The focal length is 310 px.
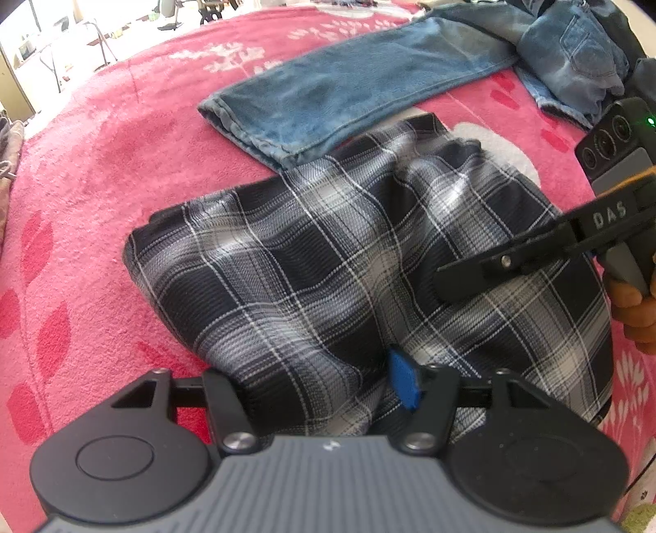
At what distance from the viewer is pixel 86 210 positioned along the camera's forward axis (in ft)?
0.58

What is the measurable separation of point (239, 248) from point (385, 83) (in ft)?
0.76

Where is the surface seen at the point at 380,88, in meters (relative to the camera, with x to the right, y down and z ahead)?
(0.049, -0.178, 0.246)

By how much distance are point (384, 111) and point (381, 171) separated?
103mm

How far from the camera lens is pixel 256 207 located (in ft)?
0.50

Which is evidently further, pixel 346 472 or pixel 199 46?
pixel 199 46

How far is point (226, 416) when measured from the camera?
7.1 centimetres

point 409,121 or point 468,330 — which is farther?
point 409,121

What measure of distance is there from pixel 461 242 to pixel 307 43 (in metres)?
0.29

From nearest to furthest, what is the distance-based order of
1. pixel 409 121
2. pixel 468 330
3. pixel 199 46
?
pixel 468 330
pixel 409 121
pixel 199 46

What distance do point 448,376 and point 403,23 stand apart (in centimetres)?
48.6

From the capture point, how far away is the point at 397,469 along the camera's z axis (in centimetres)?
5.1

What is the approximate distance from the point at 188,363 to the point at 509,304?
17.1cm

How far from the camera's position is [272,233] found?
0.14 m

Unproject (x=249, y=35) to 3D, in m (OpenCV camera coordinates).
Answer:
(-0.096, -0.295, 0.275)

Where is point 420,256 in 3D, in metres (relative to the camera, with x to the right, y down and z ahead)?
(0.048, -0.012, 0.155)

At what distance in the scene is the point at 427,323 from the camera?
0.15m

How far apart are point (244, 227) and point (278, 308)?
0.162 ft

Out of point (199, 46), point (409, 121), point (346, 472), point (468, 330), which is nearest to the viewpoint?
point (346, 472)

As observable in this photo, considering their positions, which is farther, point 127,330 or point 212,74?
point 212,74

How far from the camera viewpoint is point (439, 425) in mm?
64

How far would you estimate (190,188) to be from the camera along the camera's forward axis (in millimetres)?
189

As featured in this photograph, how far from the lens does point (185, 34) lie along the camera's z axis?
27.7 cm
